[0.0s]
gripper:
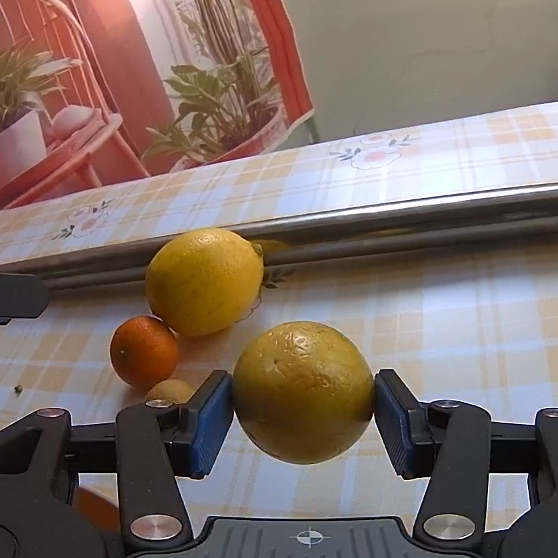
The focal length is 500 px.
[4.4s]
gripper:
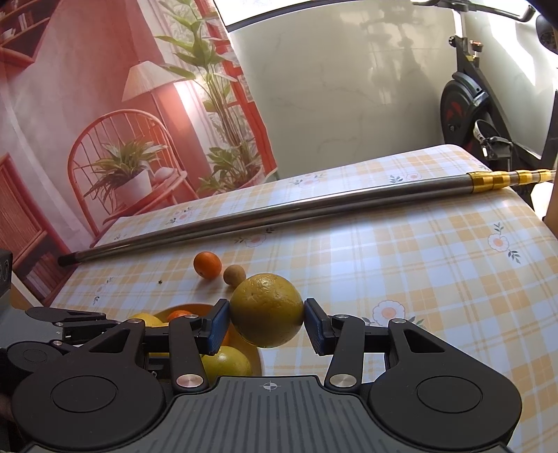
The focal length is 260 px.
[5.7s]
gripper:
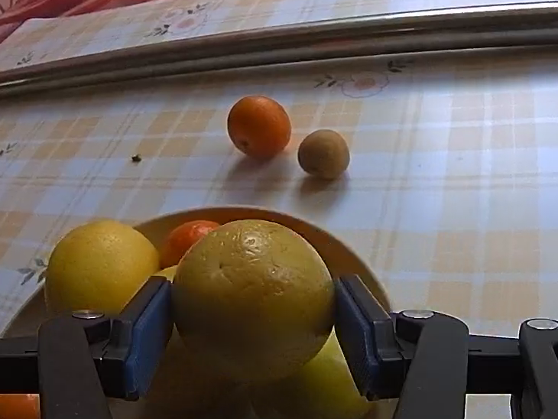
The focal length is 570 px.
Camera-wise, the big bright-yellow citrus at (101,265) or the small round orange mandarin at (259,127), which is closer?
big bright-yellow citrus
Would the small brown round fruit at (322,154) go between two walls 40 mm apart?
yes
